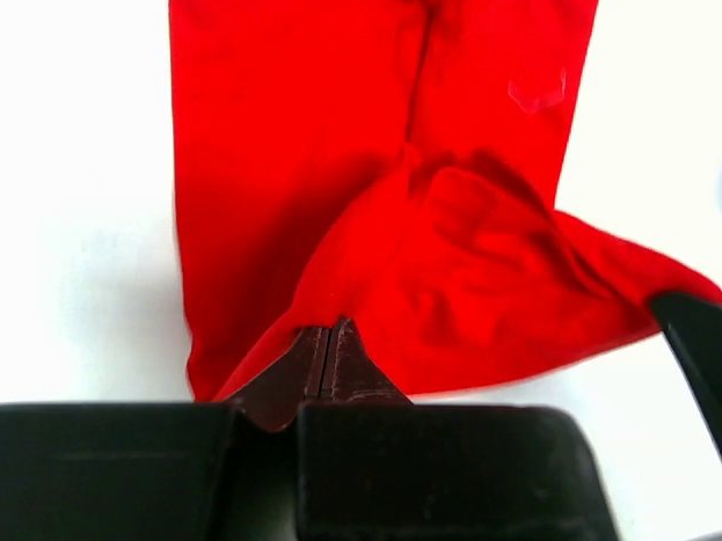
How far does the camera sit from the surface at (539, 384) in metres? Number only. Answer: 0.348
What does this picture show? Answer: It shows a wrist-camera view of a folded, wrinkled red fabric on a white surface, with black gripper parts in the foreground.
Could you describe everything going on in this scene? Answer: A bright red piece of fabric lies on a white surface, with part of it folded over and bunched up. Dark gripper parts show along the bottom edge, and another dark shape touches the fabric at the right edge.
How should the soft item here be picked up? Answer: Pinch a raised fold gently.
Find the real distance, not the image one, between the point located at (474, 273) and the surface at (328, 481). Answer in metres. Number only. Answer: 0.224
